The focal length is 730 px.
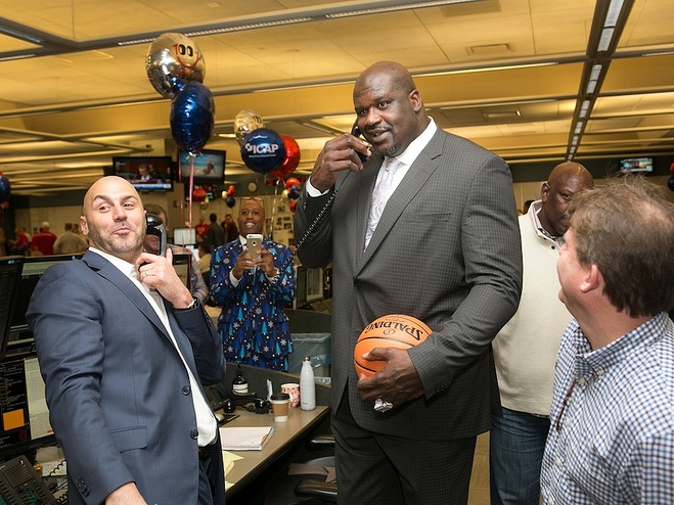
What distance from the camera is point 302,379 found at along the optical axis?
360cm

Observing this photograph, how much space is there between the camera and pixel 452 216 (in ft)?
6.86

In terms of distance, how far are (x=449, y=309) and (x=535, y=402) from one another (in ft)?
3.20

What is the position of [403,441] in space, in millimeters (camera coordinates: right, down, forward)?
(195, 553, 2149)

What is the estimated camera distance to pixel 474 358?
2049mm

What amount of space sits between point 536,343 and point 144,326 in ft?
5.24

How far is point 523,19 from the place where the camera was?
7910 mm

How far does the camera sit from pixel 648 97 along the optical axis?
1262 centimetres

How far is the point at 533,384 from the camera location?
9.48ft

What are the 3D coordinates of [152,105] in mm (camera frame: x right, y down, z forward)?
(-3229, -2574, 12769)

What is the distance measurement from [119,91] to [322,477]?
8798 millimetres

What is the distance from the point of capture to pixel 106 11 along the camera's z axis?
23.4 feet

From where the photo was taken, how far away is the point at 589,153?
21.7 meters

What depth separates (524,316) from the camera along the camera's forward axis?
2.94m

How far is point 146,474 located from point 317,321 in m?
4.19

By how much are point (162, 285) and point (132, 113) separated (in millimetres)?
11478

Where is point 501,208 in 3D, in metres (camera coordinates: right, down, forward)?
(0.47, -0.13, 2.11)

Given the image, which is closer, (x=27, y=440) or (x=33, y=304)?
(x=33, y=304)

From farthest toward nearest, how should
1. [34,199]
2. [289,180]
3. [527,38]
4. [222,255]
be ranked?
[34,199] → [289,180] → [527,38] → [222,255]

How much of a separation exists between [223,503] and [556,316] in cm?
146

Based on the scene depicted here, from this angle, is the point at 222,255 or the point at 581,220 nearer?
the point at 581,220

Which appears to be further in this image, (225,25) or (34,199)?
(34,199)

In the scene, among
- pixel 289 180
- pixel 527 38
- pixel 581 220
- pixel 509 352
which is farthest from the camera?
pixel 289 180
